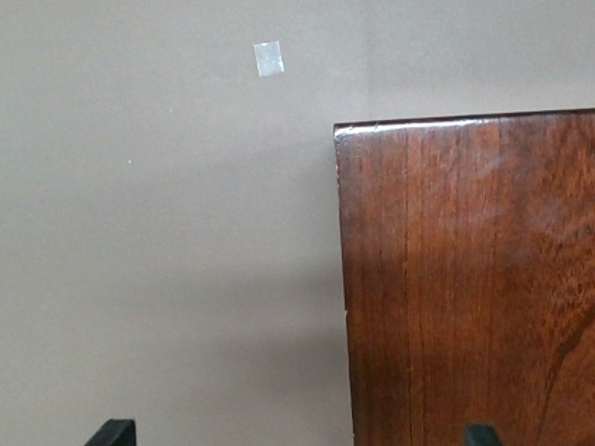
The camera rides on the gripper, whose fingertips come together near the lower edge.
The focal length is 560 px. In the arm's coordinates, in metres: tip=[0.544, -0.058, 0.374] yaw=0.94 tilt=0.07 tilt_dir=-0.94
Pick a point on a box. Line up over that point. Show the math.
Box: pixel (561, 320)
Where the gripper would land: (334, 230)
Error right in the image ≈ 0.142 m
Error up in the image ≈ -0.025 m
Image right, in the arm's axes = (cos(yaw), sin(yaw)) = (cos(0.94), sin(0.94)) = (0.590, 0.808)
Image up, in the arm's axes = (-sin(yaw), cos(yaw)) = (-0.808, 0.590)
Move = error right · image right + error up · image up = 0.142 · (0.590, 0.808) + (-0.025) · (-0.808, 0.590) = (0.104, 0.100) m
New position = tip + move = (0.544, -0.058) + (0.104, 0.100) = (0.648, 0.042) m
Length of the move = √(0.104² + 0.100²) = 0.144 m
Lined up before moving (within 0.02 m)? 0.144 ≥ 0.02, so no
